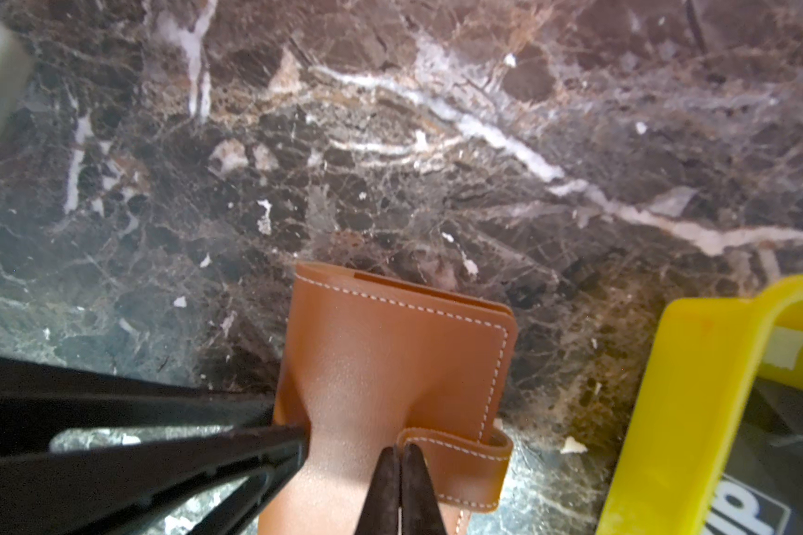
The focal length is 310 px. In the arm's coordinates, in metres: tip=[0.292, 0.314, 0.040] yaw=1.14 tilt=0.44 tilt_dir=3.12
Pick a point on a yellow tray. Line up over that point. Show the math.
Yellow tray: at (710, 345)
Spot straight below the gripper: (407, 419)
Gap right in the image ≈ 0.078 m
Gap up in the image ≈ 0.038 m
Image right, in the arm's axes = (cos(yaw), sin(yaw)) = (cos(1.14), sin(1.14)) = (0.418, 0.909)
Image up, in the arm's axes = (-sin(yaw), cos(yaw)) = (-0.909, 0.418)
Move = gap right * image right + gap up * image up = 0.078 * (0.418, 0.909) + 0.038 * (-0.909, 0.418) = (-0.002, 0.087) m
Target = tip + move = (0.292, 0.314) + (-0.002, 0.087) = (0.290, 0.401) m
Distance to move = sqrt((-0.002)^2 + 0.087^2) = 0.087 m
Already lined up (within 0.02 m)? 0.087 >= 0.02, so no
